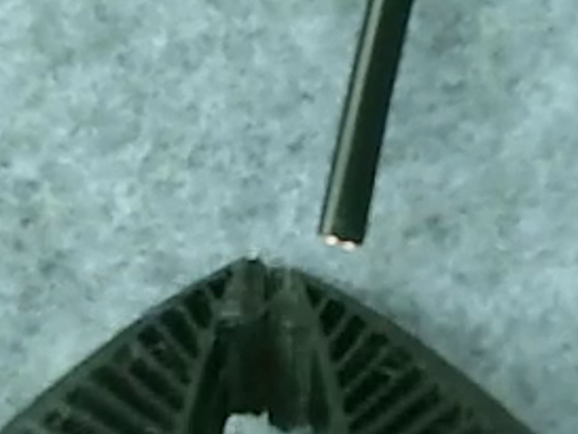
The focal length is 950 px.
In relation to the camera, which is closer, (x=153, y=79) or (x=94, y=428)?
(x=94, y=428)

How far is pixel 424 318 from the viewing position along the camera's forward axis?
0.126 meters

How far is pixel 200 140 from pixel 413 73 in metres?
0.029

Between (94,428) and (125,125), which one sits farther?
(125,125)

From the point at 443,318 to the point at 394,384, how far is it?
2.5cm

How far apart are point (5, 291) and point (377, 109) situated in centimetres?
5.6

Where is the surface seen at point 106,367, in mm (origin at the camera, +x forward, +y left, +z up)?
(104, 19, -16)

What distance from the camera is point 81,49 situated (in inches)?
4.86

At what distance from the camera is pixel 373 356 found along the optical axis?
0.110 m

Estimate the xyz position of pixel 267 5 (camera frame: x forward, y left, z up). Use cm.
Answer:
(12.0, 0.3, 2.7)

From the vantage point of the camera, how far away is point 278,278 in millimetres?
125

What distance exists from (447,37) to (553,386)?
0.048m

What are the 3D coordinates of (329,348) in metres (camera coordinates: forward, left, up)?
(0.110, -0.005, -0.015)

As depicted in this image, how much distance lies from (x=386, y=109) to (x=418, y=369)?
0.100 feet

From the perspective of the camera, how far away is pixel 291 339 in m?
0.113

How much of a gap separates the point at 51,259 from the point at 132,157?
0.69 inches

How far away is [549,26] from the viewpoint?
0.382 feet

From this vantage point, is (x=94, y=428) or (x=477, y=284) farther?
(x=477, y=284)

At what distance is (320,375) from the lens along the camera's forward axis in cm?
10.6

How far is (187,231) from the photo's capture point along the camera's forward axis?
0.127m

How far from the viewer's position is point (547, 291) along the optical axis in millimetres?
124
